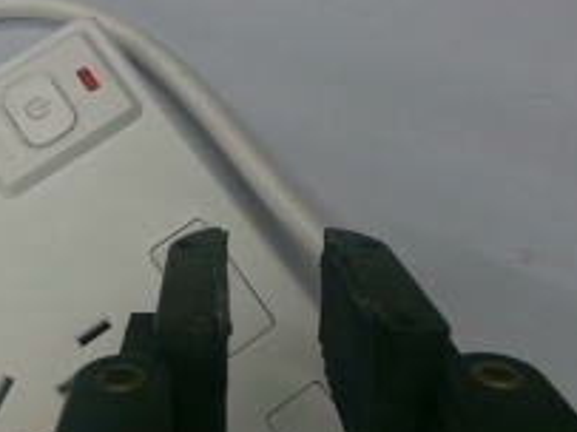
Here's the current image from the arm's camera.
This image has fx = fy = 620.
The spot at pixel [69, 237] lies at a distance from the switch seen at [35, 117] of about 3.0cm.
Along the camera's viewing axis, the switch seen at [35, 117] is 14.0cm out.
The range from the camera to the spot at pixel [135, 160] is 14.1cm.
Of the two, the spot at pixel [370, 231] and the spot at pixel [61, 152], the one nearest the camera is the spot at pixel [61, 152].
In this photo, of the spot at pixel [69, 237] and the spot at pixel [359, 297], the one closer to the camera is the spot at pixel [359, 297].
Seen from the camera, the spot at pixel [35, 248] lies at a depth of 13.3cm.
The spot at pixel [152, 382] sits 6.9cm from the camera.
